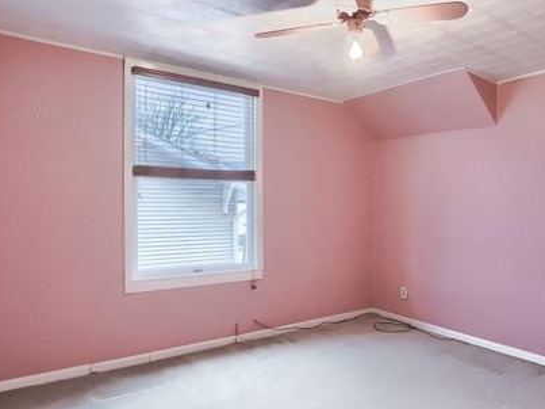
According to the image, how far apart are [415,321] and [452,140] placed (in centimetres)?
190

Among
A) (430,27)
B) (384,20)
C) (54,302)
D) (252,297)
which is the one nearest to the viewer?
(384,20)

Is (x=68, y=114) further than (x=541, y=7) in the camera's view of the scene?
Yes

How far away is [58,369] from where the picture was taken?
3.34 metres

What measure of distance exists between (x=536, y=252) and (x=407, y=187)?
148 centimetres

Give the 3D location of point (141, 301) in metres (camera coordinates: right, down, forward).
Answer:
(-1.02, 0.77, 3.65)

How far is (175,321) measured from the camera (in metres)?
3.78

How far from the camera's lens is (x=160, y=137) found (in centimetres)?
376

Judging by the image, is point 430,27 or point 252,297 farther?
point 252,297

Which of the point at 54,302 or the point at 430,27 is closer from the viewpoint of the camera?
the point at 430,27

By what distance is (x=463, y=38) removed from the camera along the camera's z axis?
277cm

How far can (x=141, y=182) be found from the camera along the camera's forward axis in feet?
12.1

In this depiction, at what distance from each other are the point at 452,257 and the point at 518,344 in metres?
0.95

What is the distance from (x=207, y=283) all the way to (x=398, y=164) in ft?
7.67

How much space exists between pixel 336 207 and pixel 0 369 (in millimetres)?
3094

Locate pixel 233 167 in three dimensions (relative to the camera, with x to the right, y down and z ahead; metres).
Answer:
(-0.34, -0.34, 4.08)

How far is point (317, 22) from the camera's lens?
8.77ft

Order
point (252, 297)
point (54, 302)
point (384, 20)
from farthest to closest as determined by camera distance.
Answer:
point (252, 297) > point (54, 302) > point (384, 20)

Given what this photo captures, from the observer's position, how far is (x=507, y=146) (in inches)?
140

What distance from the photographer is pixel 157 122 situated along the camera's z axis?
3760 millimetres

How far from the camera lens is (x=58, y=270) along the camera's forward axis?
3347 mm

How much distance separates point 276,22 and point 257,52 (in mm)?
581

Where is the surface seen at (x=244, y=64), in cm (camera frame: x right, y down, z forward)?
(-22, -114, 358)
